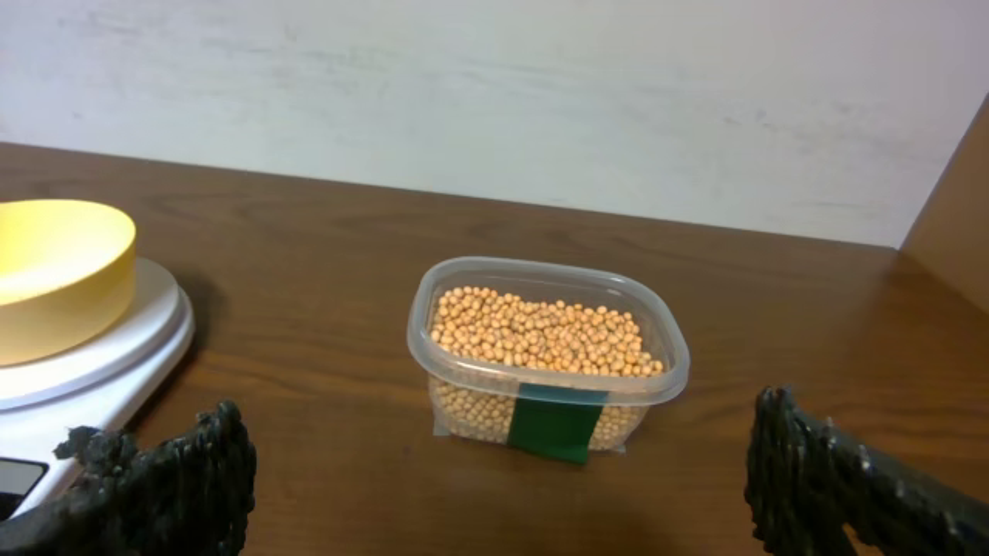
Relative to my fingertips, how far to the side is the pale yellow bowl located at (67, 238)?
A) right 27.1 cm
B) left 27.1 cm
B
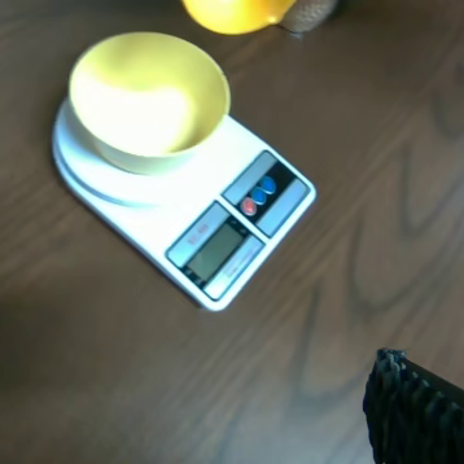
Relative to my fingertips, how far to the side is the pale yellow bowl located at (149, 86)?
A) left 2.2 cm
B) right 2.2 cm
A
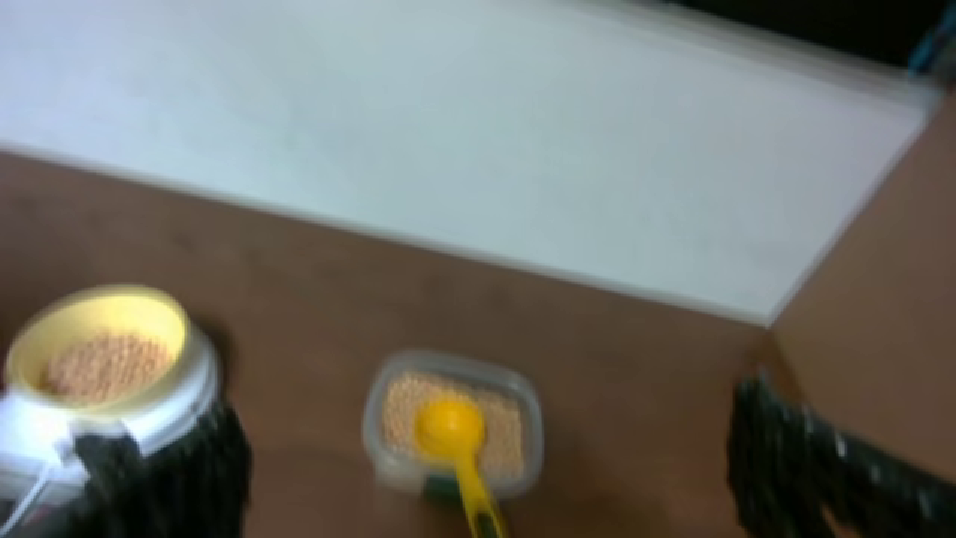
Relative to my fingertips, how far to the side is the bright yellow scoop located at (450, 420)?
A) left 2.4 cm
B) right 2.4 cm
A
